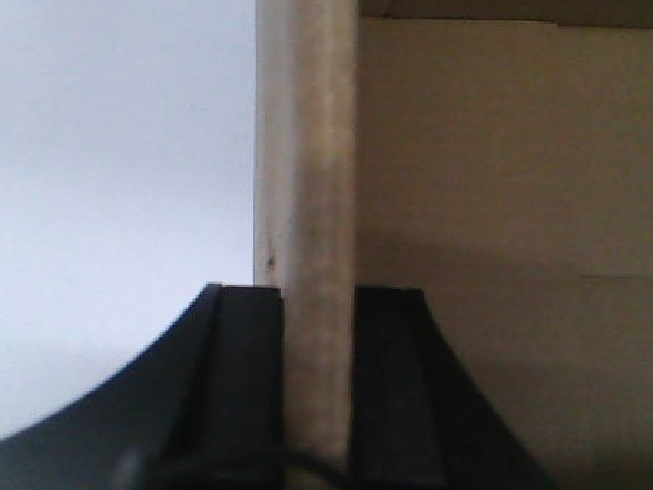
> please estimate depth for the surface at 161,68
Approx. 0.546 m
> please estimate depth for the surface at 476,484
Approx. 0.073 m
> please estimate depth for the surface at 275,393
Approx. 0.086 m
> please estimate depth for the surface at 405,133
Approx. 0.326 m
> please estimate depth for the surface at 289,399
Approx. 0.086 m
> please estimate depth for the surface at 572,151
Approx. 0.322 m
